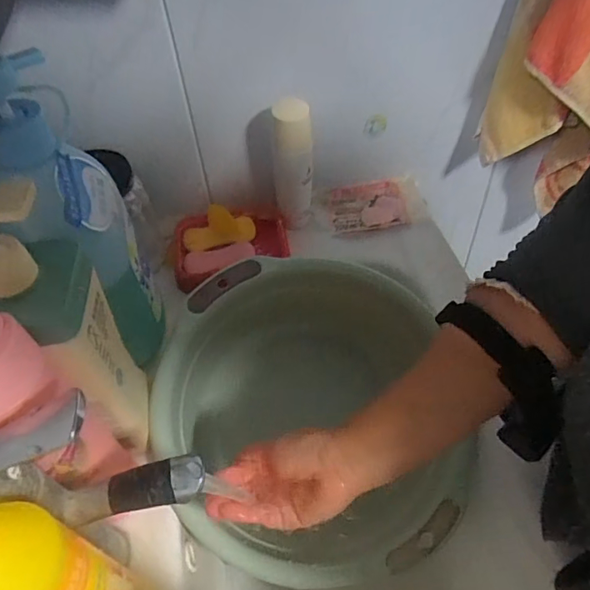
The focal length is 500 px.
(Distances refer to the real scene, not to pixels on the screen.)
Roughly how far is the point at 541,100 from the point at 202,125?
37.9cm

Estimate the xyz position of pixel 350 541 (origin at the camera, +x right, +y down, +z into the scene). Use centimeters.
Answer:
(4.9, 21.5, 42.8)

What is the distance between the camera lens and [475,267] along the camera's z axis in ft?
2.787

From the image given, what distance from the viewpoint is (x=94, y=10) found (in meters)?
0.471

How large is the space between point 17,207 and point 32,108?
12.2cm

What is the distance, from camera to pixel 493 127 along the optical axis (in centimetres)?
60.0

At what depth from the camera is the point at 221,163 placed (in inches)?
24.46

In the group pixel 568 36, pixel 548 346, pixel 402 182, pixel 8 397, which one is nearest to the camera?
pixel 8 397

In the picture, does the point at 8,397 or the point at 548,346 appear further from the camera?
the point at 548,346

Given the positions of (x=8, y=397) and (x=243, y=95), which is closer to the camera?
(x=8, y=397)

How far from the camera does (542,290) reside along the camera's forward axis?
14.16 inches

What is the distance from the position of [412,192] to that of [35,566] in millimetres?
578

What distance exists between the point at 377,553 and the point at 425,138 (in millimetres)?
496

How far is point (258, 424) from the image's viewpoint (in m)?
0.558

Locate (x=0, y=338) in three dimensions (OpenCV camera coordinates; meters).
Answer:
(-0.160, 0.024, 0.275)

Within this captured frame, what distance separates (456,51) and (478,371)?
410 mm

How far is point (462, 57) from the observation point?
0.594m

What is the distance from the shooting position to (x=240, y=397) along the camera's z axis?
558 mm

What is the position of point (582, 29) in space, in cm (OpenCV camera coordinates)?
(28.6, -26.4, 49.9)

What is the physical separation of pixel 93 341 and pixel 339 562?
0.897 ft

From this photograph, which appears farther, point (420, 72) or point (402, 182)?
point (402, 182)

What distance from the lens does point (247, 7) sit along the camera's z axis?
0.452 metres

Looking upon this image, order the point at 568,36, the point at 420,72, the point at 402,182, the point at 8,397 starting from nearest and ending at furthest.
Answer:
the point at 8,397
the point at 568,36
the point at 420,72
the point at 402,182
